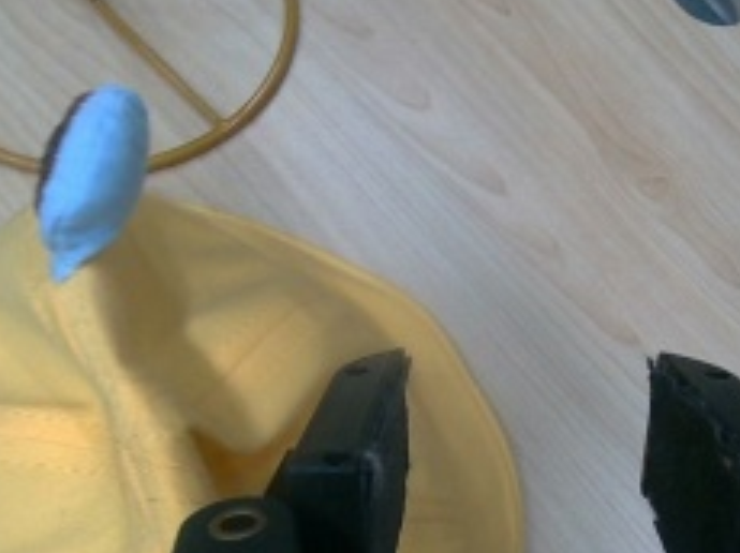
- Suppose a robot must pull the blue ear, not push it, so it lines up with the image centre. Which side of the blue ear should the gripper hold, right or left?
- right
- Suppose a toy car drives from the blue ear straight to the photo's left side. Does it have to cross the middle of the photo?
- no
